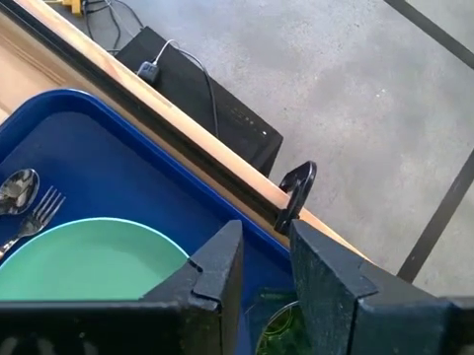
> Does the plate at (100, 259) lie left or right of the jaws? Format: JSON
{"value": "left"}
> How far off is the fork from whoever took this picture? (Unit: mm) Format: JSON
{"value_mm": 377}
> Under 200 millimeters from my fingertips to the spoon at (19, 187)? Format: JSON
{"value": false}
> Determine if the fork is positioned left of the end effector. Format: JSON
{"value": true}
